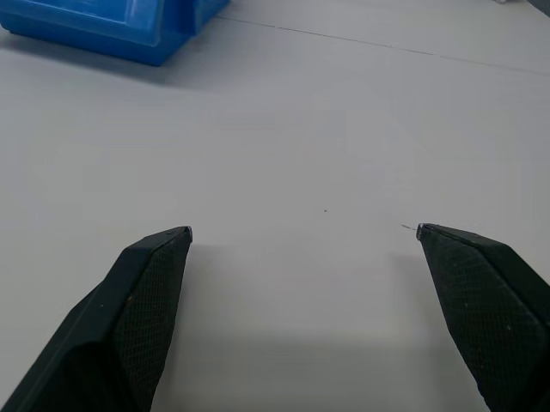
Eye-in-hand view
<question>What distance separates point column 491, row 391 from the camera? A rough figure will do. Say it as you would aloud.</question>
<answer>Three inches.</answer>
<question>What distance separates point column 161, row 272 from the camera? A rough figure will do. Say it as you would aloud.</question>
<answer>Three inches.</answer>
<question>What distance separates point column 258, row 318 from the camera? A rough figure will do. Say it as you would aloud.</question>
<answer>Four inches.</answer>
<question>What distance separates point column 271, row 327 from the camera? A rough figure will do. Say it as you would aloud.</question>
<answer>Four inches.</answer>
